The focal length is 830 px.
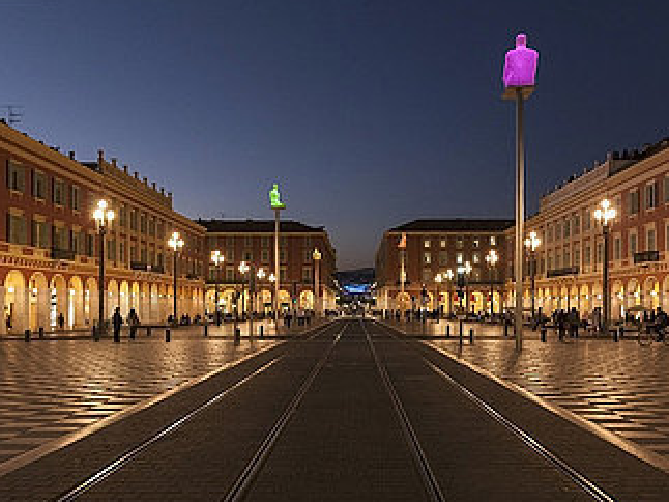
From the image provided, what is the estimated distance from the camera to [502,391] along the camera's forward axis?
17.2 meters

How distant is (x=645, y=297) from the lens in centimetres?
5650

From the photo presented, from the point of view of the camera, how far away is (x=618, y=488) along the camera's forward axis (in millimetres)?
7870

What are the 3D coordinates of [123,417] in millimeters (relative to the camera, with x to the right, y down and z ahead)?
(-3325, 2634, 13159)

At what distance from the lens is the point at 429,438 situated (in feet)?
35.9

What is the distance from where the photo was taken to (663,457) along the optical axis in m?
9.47

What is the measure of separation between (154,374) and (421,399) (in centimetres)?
869

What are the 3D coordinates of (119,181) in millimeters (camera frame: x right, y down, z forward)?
(-17396, -5598, 67745)

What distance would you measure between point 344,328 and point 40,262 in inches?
992

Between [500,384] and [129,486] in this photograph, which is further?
[500,384]

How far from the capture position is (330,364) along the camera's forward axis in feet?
83.4

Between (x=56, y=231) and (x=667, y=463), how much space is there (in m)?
50.4

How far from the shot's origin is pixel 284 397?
1605cm

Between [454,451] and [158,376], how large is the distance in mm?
12529

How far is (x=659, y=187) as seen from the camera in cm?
5392

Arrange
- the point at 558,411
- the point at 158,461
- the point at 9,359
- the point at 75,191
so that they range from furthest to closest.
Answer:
the point at 75,191 → the point at 9,359 → the point at 558,411 → the point at 158,461

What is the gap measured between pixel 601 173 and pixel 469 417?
59776mm

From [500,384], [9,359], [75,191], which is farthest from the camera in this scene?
[75,191]

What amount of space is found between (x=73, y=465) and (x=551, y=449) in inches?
221

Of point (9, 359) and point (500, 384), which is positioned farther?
point (9, 359)

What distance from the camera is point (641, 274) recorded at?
5724 cm

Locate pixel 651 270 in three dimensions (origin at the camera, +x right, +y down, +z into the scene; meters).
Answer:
(21.39, 1.34, 55.08)

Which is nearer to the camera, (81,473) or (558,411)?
(81,473)
